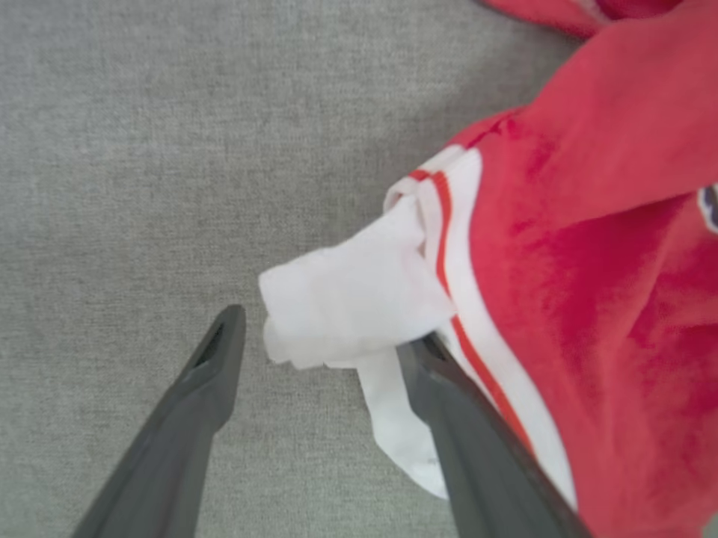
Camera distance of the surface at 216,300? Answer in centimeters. 11.8
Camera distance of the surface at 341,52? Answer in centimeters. 11.2
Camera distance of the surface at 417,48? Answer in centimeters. 11.4
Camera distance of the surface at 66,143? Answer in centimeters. 10.9
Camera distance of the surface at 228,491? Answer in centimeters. 13.2
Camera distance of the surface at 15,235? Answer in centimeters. 11.1
